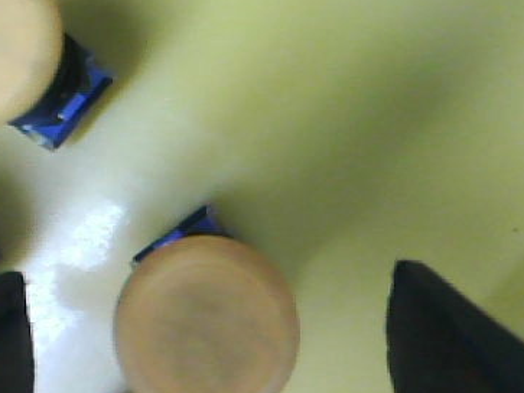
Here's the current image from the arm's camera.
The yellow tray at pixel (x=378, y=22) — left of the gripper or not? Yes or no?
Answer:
no
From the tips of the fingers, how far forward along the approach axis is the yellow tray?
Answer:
about 121mm
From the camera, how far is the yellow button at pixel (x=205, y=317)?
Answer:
about 140mm
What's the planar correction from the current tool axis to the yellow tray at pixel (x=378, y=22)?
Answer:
50mm right and 24mm up
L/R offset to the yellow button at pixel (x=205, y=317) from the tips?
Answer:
3mm left
